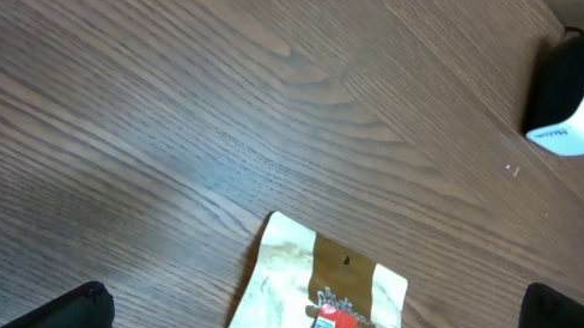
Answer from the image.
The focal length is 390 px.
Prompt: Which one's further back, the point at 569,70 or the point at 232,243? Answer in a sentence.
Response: The point at 569,70 is deeper.

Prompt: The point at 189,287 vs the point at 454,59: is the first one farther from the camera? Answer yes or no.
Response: No

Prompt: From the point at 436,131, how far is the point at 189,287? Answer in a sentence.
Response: It comes to 25.5 cm.

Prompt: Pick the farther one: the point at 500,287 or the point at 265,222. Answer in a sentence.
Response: The point at 500,287, it's more distant.

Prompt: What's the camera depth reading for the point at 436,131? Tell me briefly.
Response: About 36.3 cm from the camera.

